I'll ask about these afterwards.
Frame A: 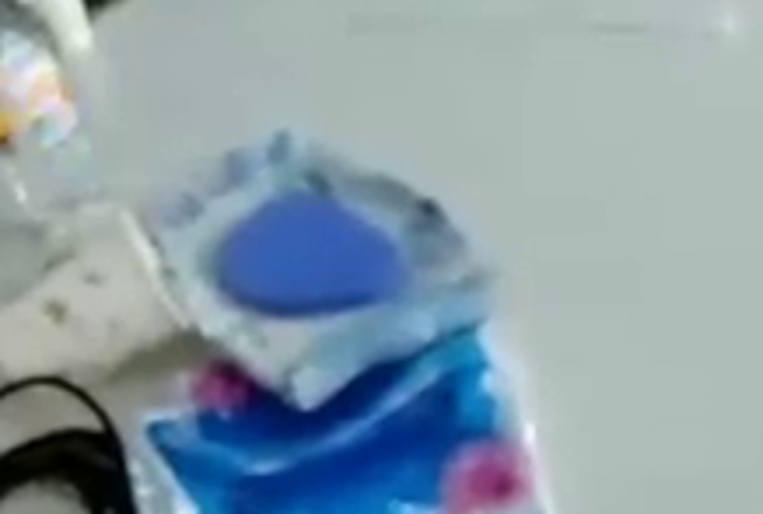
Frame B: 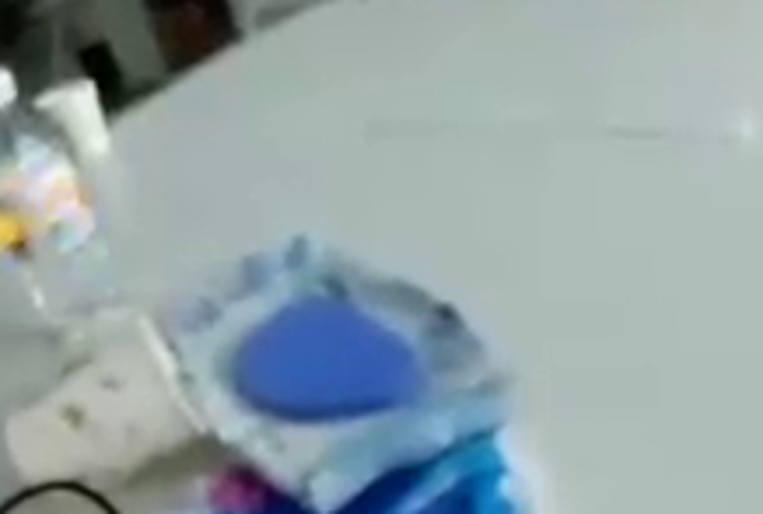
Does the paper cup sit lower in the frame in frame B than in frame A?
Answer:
Yes.
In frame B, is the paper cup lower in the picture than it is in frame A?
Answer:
Yes.
